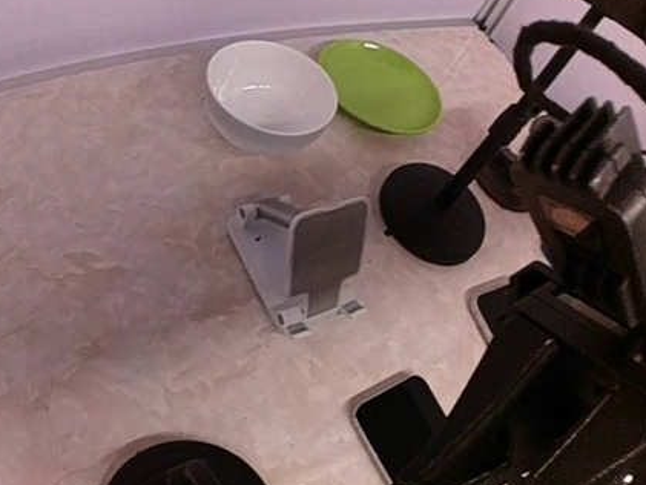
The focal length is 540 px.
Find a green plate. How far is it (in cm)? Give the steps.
Location: (381, 85)
Edge pixels: (322, 50), (434, 125)
Size in pixels = sqrt((434 - 322)^2 + (125 - 50)^2) = 135 px
Actual size: about 15.0 cm
Depth = focal length * actual size / size in pixels = 540 * 15.0 / 135 = 60.0 cm
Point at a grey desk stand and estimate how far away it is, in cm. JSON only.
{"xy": [306, 260], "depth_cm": 36.6}
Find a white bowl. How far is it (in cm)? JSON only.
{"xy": [270, 94], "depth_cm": 50.3}
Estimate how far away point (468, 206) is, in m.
0.527
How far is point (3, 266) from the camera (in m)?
0.359
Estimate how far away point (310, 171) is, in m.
0.503
